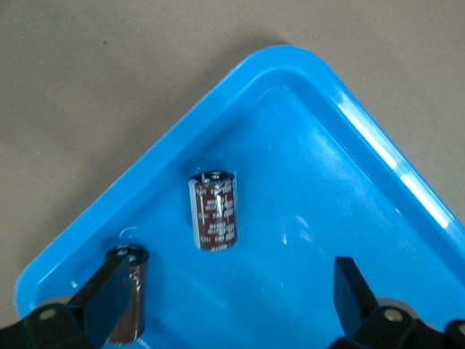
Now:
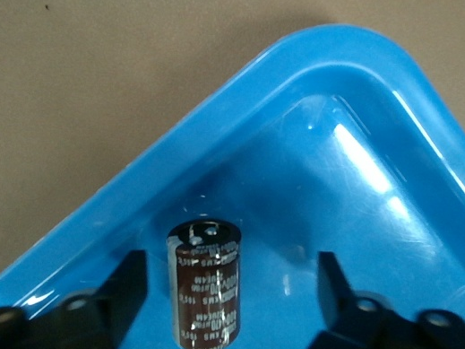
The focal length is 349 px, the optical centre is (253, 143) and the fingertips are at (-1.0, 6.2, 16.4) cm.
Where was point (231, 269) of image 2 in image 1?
[229, 196]
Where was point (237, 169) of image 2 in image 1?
[230, 136]
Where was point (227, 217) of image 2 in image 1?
[225, 169]
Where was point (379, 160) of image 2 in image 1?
[319, 126]
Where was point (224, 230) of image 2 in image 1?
[223, 175]
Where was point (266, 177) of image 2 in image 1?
[248, 141]
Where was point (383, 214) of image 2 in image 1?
[326, 162]
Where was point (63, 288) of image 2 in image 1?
[130, 213]
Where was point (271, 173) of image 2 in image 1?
[251, 138]
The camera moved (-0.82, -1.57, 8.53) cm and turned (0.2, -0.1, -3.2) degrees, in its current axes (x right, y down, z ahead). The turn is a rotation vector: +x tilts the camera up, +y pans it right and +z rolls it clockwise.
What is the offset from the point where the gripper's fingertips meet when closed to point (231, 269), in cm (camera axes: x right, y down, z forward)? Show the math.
Match in image 1: (229, 196)
Lens distortion: small
With the camera's turn undone = (229, 196) rotated by (-0.2, 0.1, 3.2) degrees = (227, 196)
Parallax in y = 196 - 269 = -73 px
Pixels from centre = 196 - 143 = 53 px
Depth = (focal length * move down - pixels from centre * move ahead) / parallax = (349 * (-1.57) - 53 * 8.53) / (-73) = (-547.93 - 452.09) / (-73) = -1000.02 / (-73) = 13.7 cm
Right of the camera = (x - centre x) * depth / focal length = (231 - 253) * 13.7 / 349 = -0.9 cm
Down from the camera = (y - centre y) * depth / focal length = (269 - 143) * 13.7 / 349 = 4.9 cm
Offset = (right, down, depth) - fingertips = (-0.9, 4.9, 13.7) - (-1.0, 6.2, 16.4) = (0.1, -1.3, -2.7) cm
Is that point where the fingertips would close? maybe
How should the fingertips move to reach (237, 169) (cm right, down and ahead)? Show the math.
Match in image 1: (230, 136)
Lens distortion: small
With the camera's turn undone = (230, 136) rotated by (-0.2, 0.1, 3.2) degrees = (231, 136)
Parallax in y = 136 - 169 = -33 px
Pixels from centre = 136 - 143 = -7 px
Depth = (focal length * move down - pixels from centre * move ahead) / parallax = (349 * (-1.57) - (-7) * 8.53) / (-33) = (-547.93 - (-59.71)) / (-33) = -488.22 / (-33) = 14.8 cm
Right of the camera = (x - centre x) * depth / focal length = (237 - 253) * 14.8 / 349 = -0.7 cm
Down from the camera = (y - centre y) * depth / focal length = (169 - 143) * 14.8 / 349 = 1.1 cm
Offset = (right, down, depth) - fingertips = (-0.7, 1.1, 14.8) - (-1.0, 6.2, 16.4) = (0.3, -5.1, -1.6) cm
Is that point where the fingertips would close? no
